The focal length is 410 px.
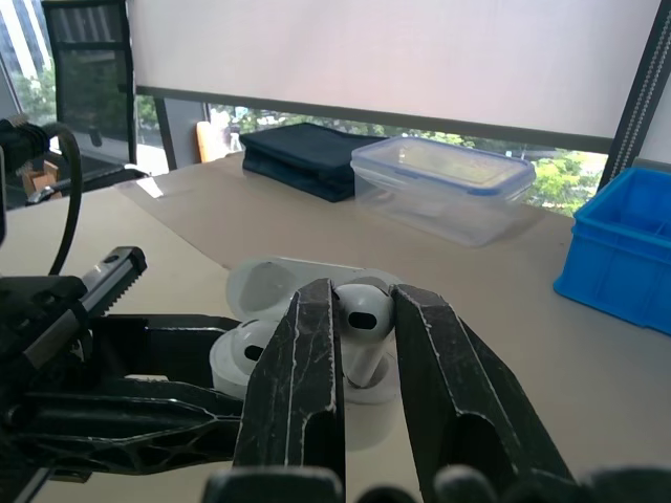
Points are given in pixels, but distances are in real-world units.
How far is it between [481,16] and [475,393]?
763mm

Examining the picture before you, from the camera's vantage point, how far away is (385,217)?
22.79 inches

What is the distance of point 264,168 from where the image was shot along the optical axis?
703mm

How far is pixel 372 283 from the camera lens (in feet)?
0.340

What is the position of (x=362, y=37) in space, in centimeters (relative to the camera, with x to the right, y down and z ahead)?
(4.8, -42.4, 79.6)

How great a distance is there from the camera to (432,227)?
52.6cm

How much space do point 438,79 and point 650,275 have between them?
1.718 ft

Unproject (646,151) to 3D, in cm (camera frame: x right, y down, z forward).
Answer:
(42.1, -13.9, 54.9)

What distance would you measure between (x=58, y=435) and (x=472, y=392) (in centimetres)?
10.9

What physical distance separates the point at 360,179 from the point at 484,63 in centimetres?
32.4

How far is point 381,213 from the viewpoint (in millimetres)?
581

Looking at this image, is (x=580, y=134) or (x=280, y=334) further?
(x=580, y=134)

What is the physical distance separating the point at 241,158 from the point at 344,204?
30.9cm

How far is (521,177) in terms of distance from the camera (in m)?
0.502

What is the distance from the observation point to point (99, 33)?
1.196 meters

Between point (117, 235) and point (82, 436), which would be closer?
point (82, 436)

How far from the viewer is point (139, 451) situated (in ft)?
0.345

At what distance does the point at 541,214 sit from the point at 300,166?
0.359m

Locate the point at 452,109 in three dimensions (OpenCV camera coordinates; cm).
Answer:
(20.9, -26.3, 74.4)

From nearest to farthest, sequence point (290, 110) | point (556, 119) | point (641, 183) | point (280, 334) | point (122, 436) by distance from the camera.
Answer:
point (280, 334), point (122, 436), point (641, 183), point (556, 119), point (290, 110)

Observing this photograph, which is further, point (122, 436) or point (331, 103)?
point (331, 103)

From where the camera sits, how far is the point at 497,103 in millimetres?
695

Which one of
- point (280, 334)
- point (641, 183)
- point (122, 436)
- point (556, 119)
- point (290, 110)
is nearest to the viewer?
point (280, 334)
